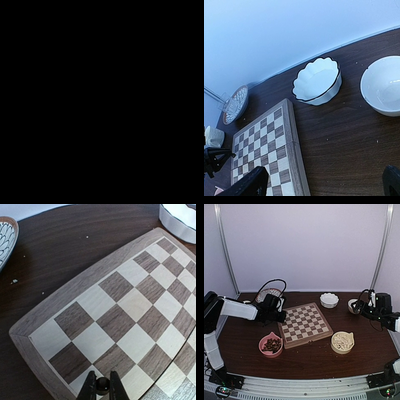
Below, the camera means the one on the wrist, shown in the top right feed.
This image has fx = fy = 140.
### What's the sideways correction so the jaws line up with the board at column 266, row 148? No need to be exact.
0.15 m to the left

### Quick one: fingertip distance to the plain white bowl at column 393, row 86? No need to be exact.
0.23 m

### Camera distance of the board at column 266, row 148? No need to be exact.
0.34 m

